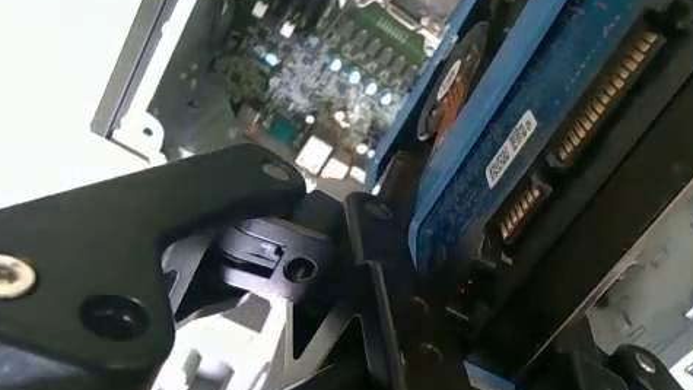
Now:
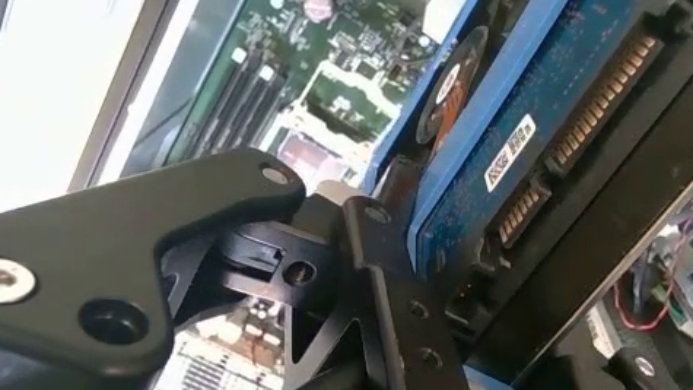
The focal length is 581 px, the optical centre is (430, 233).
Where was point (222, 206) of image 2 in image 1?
on the gripper
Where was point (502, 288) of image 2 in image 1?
moved
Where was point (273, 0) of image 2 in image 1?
out of view
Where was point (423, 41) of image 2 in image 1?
out of view
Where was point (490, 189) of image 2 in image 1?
moved
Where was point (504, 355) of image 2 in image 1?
moved
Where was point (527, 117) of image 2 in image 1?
moved
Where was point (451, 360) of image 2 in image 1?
on the gripper
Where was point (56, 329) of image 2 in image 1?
on the gripper
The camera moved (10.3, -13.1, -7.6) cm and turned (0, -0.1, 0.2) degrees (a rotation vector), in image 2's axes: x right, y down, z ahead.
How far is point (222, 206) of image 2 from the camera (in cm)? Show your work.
In image 1: it moves with the camera, so can't triangulate
Depth by eye ≈ 9.3 cm
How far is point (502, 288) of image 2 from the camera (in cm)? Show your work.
In image 1: it moved, so can't triangulate
Depth by eye ≈ 10.3 cm
